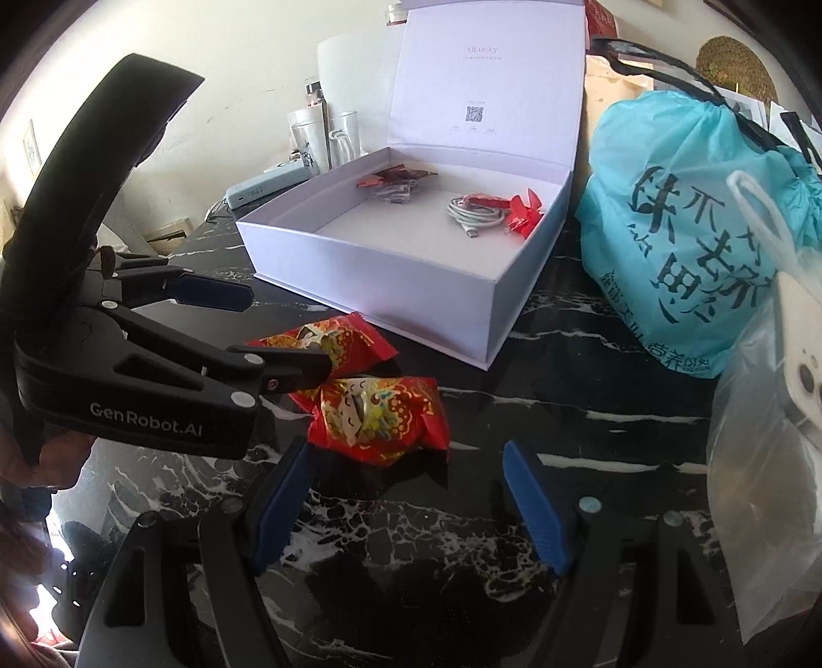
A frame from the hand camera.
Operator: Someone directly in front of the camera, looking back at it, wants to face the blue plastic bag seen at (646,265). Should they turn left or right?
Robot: Left.
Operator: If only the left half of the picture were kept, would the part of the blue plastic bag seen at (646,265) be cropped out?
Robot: Yes.
